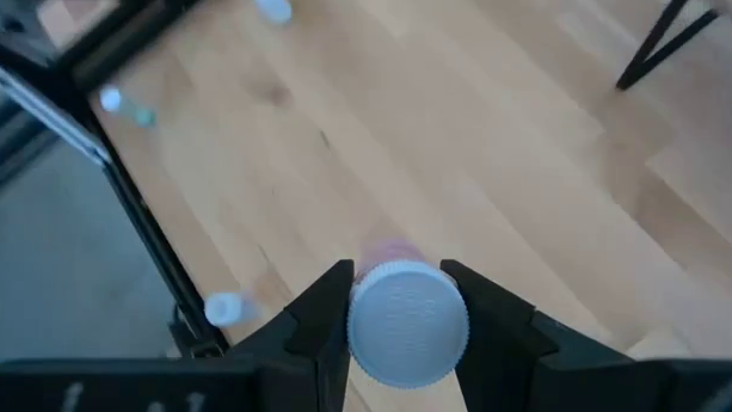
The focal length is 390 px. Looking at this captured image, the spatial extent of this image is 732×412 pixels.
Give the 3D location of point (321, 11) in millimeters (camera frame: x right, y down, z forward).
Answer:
(-58, -254, 500)

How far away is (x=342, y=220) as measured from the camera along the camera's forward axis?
0.44 m

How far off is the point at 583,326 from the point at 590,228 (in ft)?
0.32

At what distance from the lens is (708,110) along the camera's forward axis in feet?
1.24

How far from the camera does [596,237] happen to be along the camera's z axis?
382 millimetres

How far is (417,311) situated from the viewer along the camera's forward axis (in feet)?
0.25

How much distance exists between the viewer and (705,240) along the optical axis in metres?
0.36

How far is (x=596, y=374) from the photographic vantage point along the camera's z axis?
0.05 m

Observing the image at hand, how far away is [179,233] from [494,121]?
0.41 m

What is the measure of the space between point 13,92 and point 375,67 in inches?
17.61

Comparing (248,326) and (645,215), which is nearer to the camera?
(645,215)

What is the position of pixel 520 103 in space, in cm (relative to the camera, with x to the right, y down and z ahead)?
(16.9, -11.3, 42.2)

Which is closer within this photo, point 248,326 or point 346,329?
point 346,329

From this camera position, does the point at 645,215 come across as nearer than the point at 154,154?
Yes

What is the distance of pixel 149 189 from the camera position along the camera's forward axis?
0.51 metres

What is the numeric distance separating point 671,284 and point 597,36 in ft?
0.88

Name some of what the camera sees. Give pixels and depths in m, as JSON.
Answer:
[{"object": "bottle", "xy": [406, 325], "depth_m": 0.077}]

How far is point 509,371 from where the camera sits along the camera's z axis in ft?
0.23
